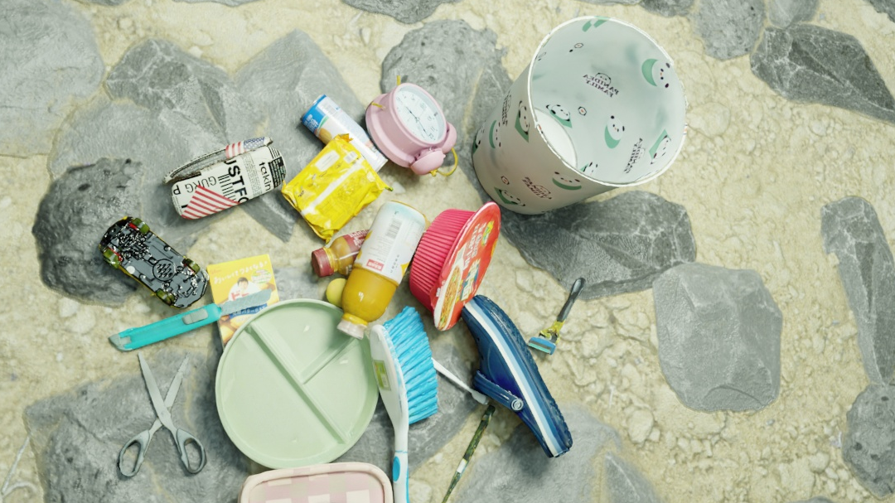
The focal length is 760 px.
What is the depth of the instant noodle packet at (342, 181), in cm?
107.2
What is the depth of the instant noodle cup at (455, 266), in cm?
106.4
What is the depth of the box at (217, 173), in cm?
104.7
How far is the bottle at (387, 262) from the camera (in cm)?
101.9
